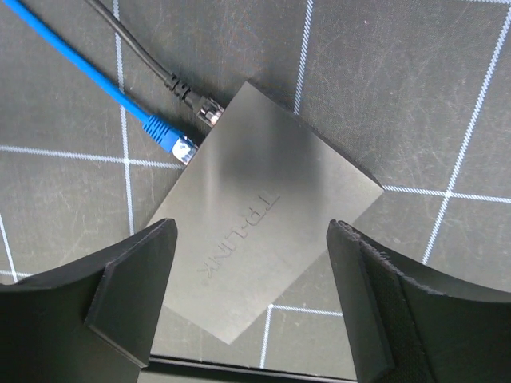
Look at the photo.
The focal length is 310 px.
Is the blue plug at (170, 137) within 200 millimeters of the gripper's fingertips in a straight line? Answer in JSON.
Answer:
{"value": true}
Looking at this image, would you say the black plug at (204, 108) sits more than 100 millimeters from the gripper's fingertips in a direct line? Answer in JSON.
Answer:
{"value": false}
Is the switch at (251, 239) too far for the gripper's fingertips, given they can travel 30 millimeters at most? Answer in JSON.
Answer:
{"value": true}
